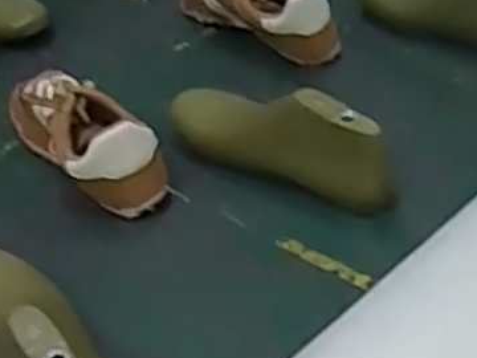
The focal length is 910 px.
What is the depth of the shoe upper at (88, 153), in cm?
82.0
